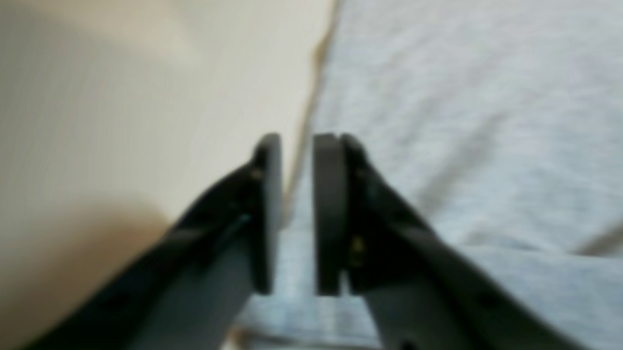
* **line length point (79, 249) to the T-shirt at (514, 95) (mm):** 254
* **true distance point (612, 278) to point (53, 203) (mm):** 277
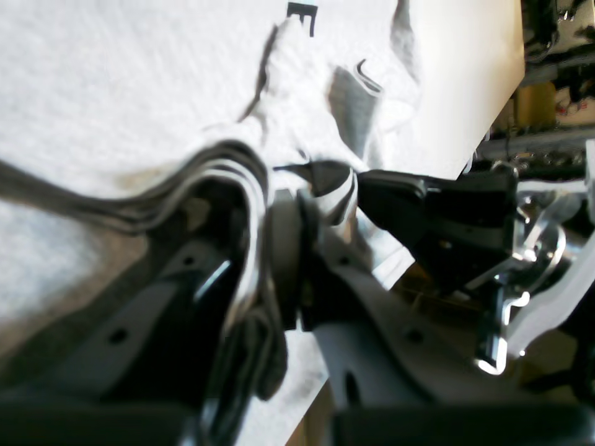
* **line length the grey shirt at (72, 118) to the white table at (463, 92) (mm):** 537
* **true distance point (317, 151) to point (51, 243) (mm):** 135
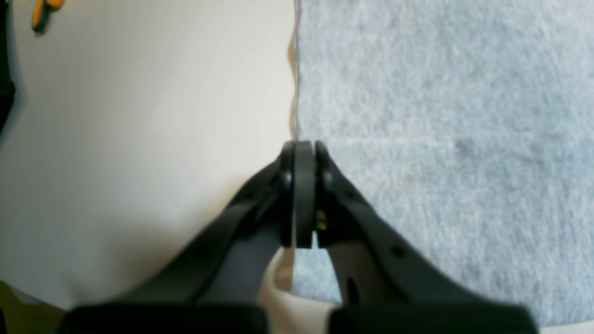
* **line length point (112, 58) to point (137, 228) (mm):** 200
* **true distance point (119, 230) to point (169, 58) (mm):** 184
